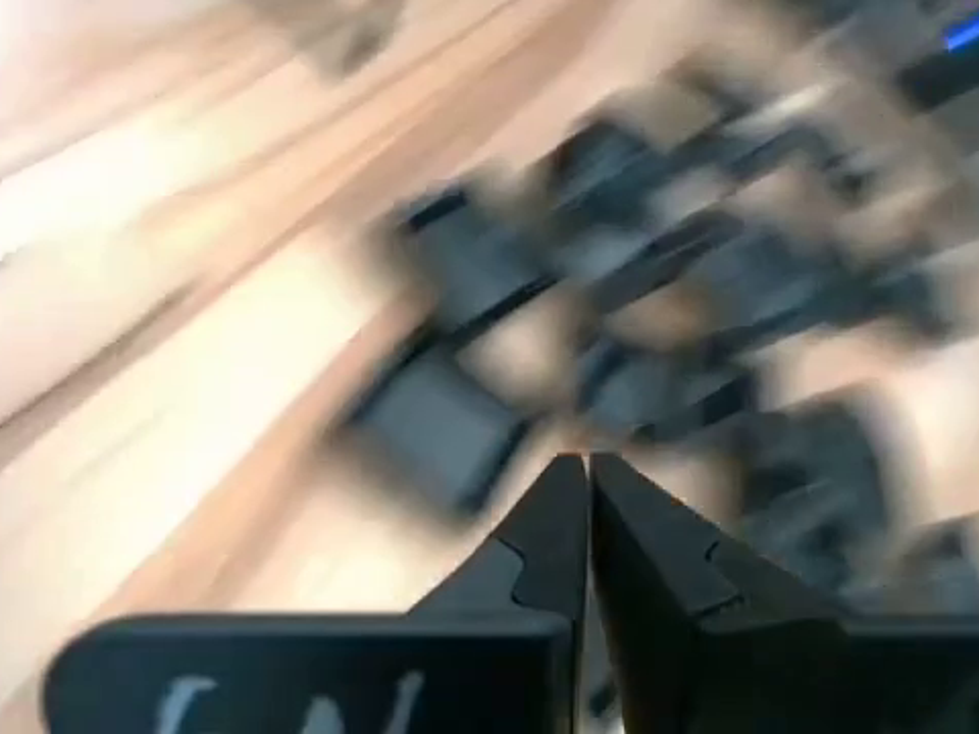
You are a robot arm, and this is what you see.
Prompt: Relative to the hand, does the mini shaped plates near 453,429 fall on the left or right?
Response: left

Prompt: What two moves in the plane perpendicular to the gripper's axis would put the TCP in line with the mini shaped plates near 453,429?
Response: 1.5 in to the left, 2.0 in down

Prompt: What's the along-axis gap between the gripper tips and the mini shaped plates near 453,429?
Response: approx. 5.2 in

